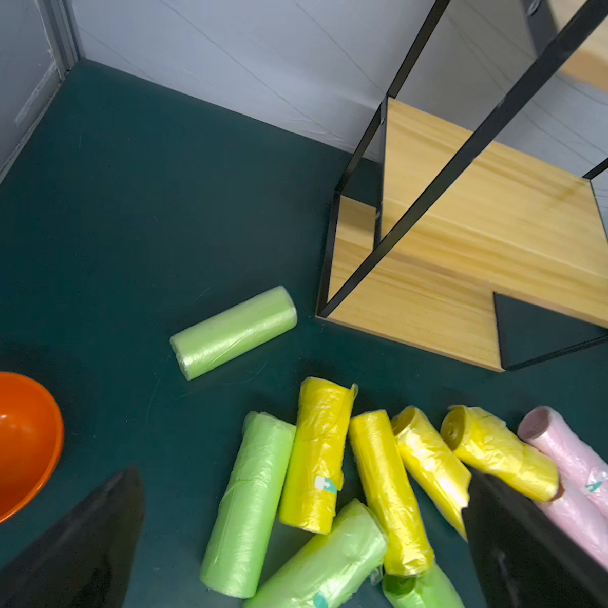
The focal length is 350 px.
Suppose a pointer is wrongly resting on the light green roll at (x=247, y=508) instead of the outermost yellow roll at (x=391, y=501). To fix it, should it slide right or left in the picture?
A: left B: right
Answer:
B
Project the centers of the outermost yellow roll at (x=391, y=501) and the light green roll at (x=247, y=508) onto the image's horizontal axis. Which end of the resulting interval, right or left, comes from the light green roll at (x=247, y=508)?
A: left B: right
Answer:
A
